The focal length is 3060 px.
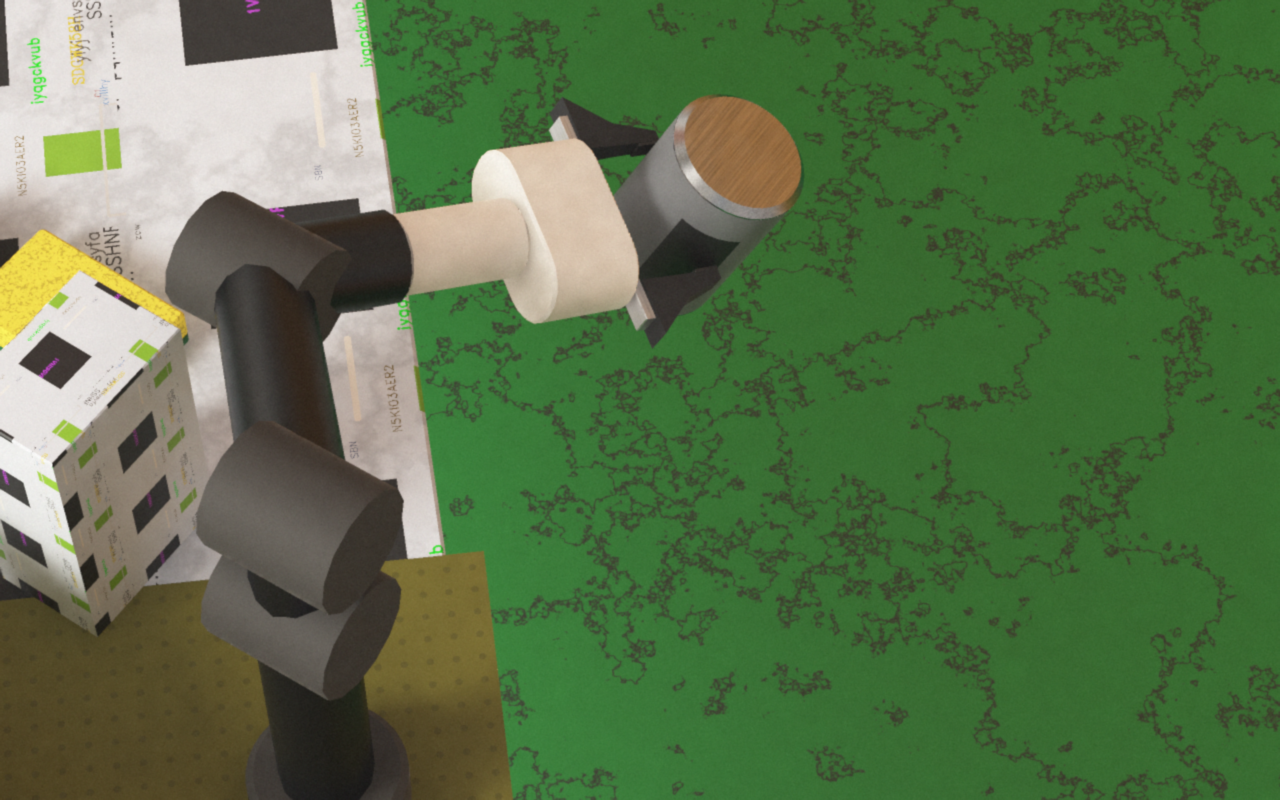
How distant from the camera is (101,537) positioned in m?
1.520

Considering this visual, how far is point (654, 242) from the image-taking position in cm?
156.5

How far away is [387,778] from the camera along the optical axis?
1490mm

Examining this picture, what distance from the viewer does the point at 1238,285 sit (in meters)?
2.623

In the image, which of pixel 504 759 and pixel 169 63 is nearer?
pixel 504 759

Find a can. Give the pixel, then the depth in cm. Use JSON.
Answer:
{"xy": [710, 189], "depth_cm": 152.4}

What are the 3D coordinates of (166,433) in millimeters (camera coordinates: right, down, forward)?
(-237, 17, 1526)

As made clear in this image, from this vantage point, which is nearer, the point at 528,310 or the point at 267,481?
the point at 267,481

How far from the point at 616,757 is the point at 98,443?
0.957 metres

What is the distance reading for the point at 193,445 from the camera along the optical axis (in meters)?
1.560

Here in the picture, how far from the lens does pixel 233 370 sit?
1.374 metres

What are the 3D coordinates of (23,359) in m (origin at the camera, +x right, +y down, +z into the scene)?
(-0.297, -0.020, 1.472)

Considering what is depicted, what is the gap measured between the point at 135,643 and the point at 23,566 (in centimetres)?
6.9

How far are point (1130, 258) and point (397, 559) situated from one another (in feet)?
3.907

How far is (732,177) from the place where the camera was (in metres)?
1.534

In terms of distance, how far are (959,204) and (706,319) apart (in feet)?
0.839

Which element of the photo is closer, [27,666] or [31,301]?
[27,666]

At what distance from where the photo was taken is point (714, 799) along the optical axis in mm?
2339
